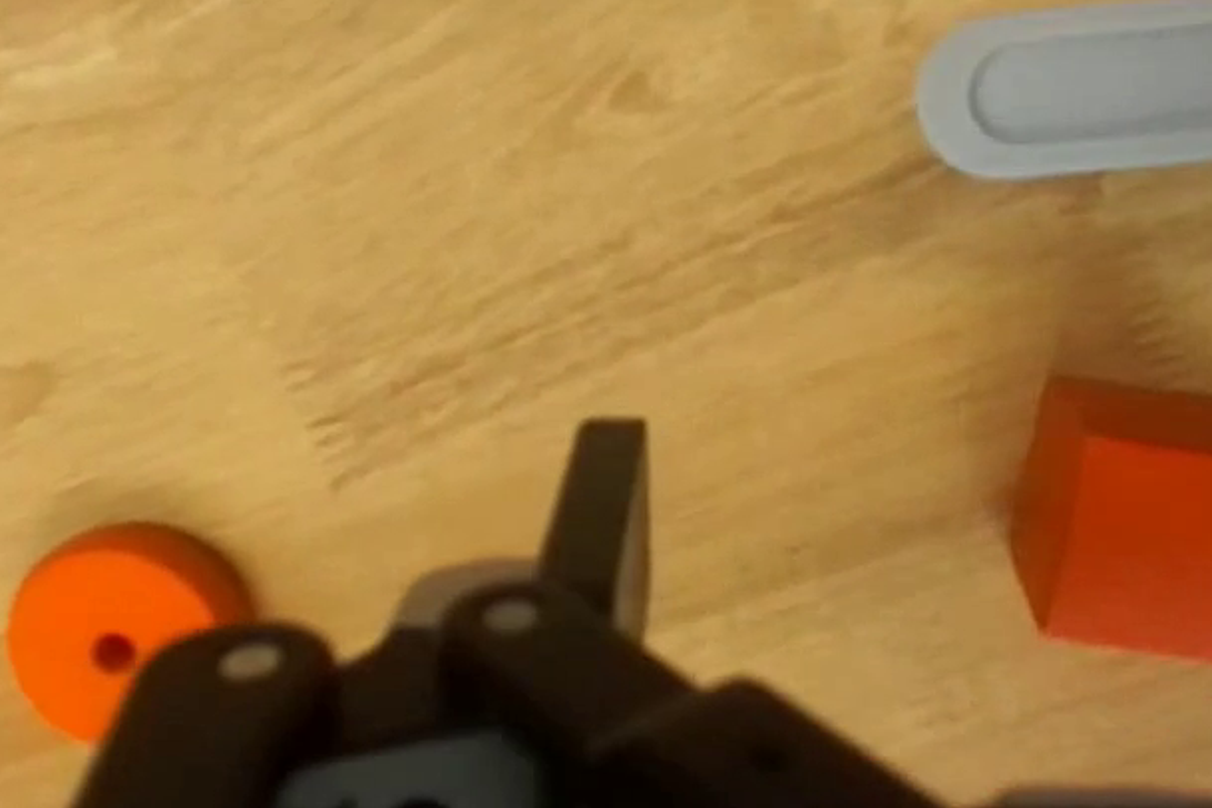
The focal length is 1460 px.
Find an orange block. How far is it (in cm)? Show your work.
Pixel: (1159, 500)
Edges: (1137, 650), (1175, 394)
Size in the image = √((1175 − 1137)² + (650 − 394)²) = 259 px
True size ≈ 3.9 cm
Depth = focal length × true size / size in the image = 1460 × 3.9 / 259 = 22.0 cm
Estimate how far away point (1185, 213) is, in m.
0.224
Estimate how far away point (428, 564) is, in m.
0.239
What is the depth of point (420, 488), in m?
0.236
